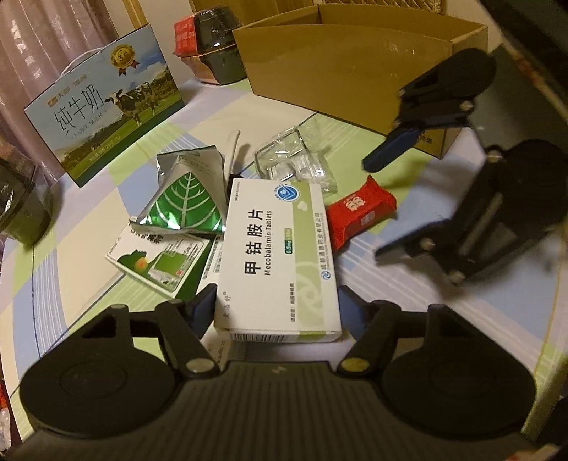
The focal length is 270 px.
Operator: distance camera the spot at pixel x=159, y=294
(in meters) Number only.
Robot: 0.215
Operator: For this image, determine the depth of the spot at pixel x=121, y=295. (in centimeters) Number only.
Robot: 22.2
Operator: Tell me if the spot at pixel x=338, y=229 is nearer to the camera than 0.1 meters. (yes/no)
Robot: no
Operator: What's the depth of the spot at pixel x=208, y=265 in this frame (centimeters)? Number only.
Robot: 19.4
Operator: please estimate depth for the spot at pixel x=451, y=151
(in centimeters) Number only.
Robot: 24.6
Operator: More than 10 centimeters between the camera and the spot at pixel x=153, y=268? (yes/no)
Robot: yes
